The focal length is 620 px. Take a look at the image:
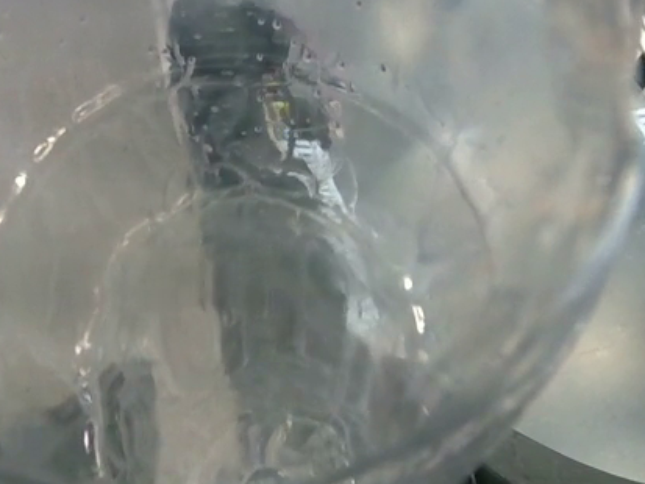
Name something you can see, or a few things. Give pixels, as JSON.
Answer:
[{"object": "plain bottle", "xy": [250, 305]}]

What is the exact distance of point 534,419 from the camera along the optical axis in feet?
1.42

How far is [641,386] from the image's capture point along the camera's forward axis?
47.1 centimetres

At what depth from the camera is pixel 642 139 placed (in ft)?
2.21

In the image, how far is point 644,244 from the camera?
1.884 ft

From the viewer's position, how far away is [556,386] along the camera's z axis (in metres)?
0.46

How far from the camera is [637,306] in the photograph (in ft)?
1.73
